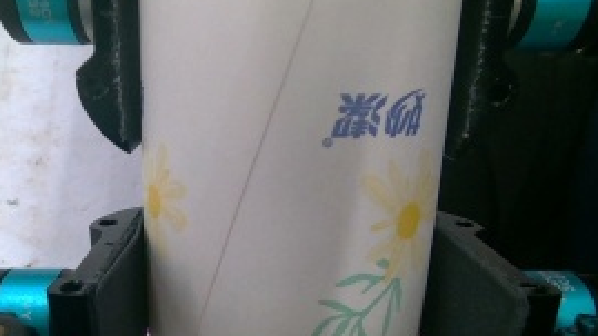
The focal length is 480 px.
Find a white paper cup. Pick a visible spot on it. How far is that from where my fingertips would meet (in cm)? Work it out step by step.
Where the fingertips would meet: pixel (279, 269), depth ~ 11.4 cm
White paper cup: pixel (299, 58), depth ~ 5.8 cm
Forward = object depth - fingertip depth = 5.8 - 11.4 = -5.6 cm
Right of the fingertips ~ -0.2 cm
Down from the fingertips ~ -2.9 cm
Total distance = sqrt(forward**2 + right**2 + down**2) = sqrt((-5.6)**2 + (-0.2)**2 + (-2.9)**2) = 6.3 cm
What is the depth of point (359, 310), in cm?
7.0
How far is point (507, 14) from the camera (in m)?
0.076
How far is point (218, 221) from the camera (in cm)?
6.6
